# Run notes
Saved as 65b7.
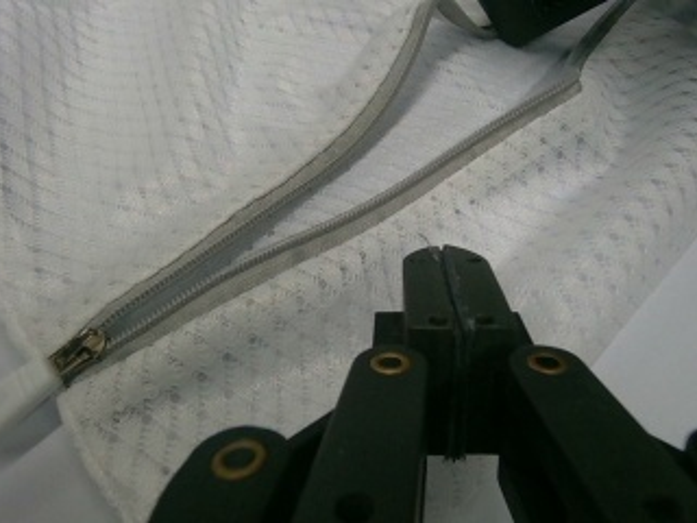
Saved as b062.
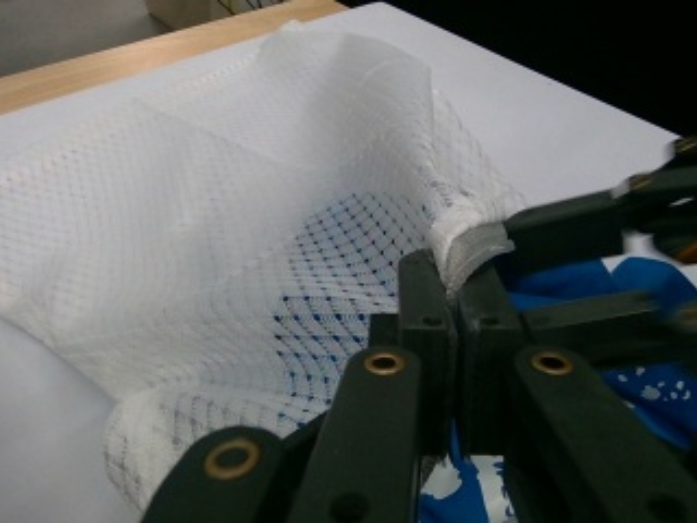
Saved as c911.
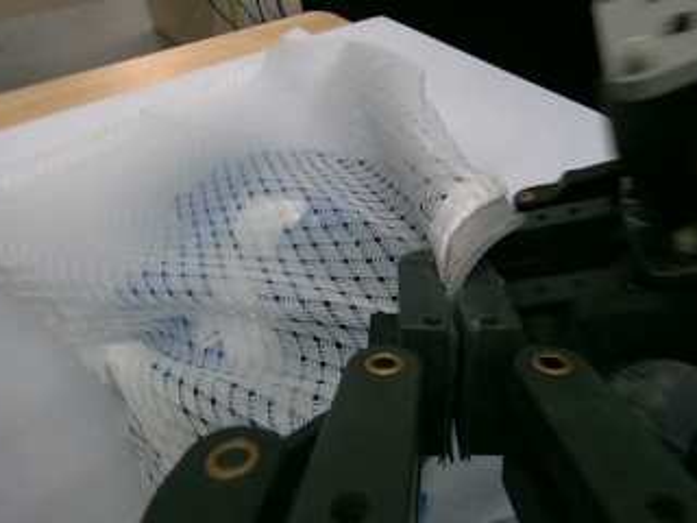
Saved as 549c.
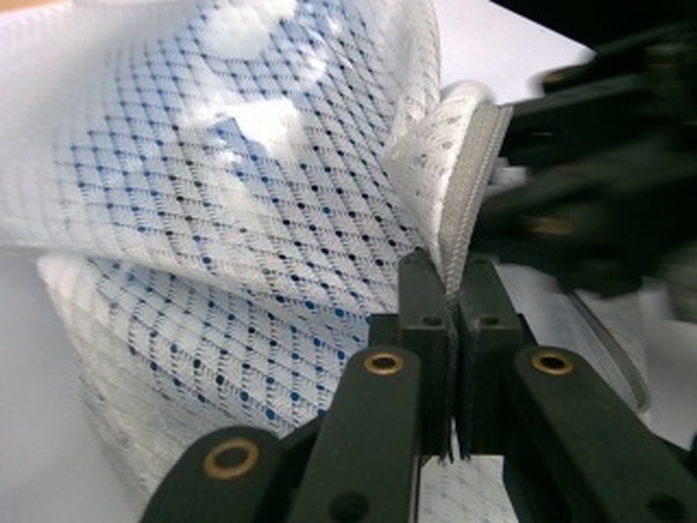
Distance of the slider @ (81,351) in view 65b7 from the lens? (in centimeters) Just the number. 9.0
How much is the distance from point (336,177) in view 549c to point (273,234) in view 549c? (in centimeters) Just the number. 2.9
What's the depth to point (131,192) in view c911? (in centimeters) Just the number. 28.6
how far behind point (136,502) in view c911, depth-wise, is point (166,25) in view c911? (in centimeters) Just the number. 154.0
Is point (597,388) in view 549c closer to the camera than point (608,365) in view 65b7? Yes
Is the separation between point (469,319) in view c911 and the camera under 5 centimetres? No
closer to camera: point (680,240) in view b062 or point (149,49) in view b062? point (680,240) in view b062
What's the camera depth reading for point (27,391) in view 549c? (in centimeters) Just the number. 15.9
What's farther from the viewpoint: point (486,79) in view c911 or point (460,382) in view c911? point (486,79) in view c911
